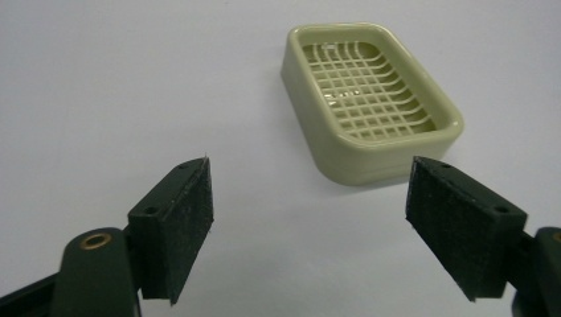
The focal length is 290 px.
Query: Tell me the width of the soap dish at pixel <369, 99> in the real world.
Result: about 9.1 cm
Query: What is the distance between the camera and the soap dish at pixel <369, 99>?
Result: about 19.5 cm
